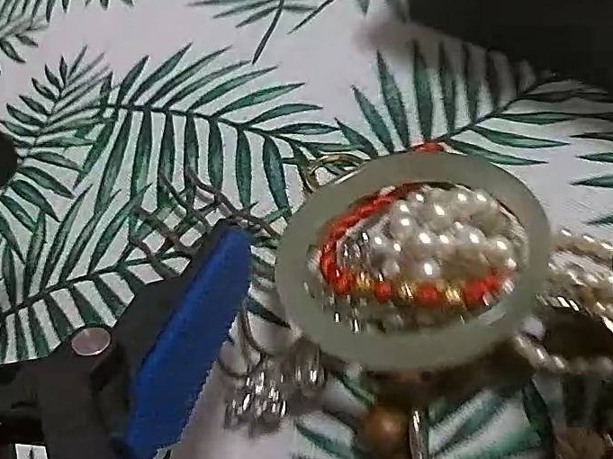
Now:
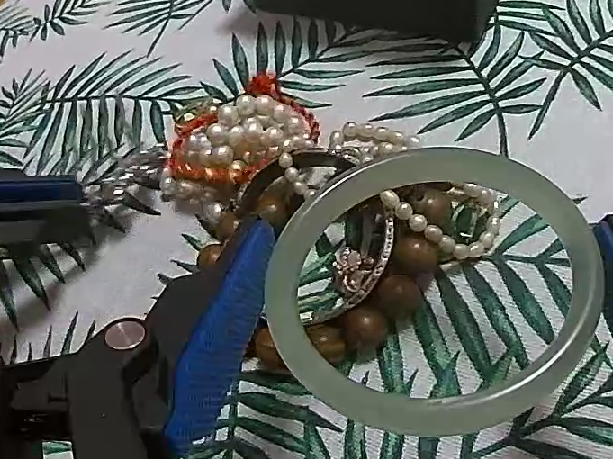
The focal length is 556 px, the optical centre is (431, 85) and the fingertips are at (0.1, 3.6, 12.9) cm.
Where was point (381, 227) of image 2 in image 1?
out of view
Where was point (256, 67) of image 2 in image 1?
[416, 112]
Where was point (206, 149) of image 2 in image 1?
[395, 260]
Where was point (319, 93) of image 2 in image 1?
[511, 169]
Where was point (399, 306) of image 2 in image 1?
out of view
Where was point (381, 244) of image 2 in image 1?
out of view
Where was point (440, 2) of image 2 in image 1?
out of view
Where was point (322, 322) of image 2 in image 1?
out of view
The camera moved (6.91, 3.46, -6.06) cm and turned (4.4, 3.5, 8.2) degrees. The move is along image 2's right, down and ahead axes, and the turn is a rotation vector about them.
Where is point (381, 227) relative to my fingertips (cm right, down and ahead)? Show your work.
Same point in image 1: out of view, so can't triangulate
Depth ≈ 16.6 cm
Right of the camera = (x - centre x) * depth / focal length = (381 - 431) * 16.6 / 556 = -1.5 cm
Down from the camera = (y - centre y) * depth / focal length = (227 - 85) * 16.6 / 556 = 4.2 cm
From the fingertips = (right, down, depth) - fingertips = (-1.5, 4.2, 16.6) - (0.1, 3.6, 12.9) = (-1.6, 0.6, 3.7) cm
Between the fingers? no
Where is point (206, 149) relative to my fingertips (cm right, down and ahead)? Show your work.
Same point in image 1: (395, 260)
Lens distortion: large, but it mostly cancels out here
Corrected for the turn = (395, 260) rotated by (-4.4, -3.5, -8.2) degrees = (389, 315)
Shift in x = 389 - 206 = 183 px
Pixels from centre = 389 - 431 = -42 px
Depth = (focal length * move right - pixels from centre * move ahead) / shift = (556 * 6.91 - (-42) * (-6.06)) / 183 = (3841.96 - 254.52) / 183 = 3587.44 / 183 = 19.6 cm
Right of the camera ≈ -8.5 cm
Down from the camera ≈ 2.4 cm
From the fingertips = (right, down, depth) - fingertips = (-8.5, 2.4, 19.6) - (0.1, 3.6, 12.9) = (-8.6, -1.2, 6.7) cm
Between the fingers? no
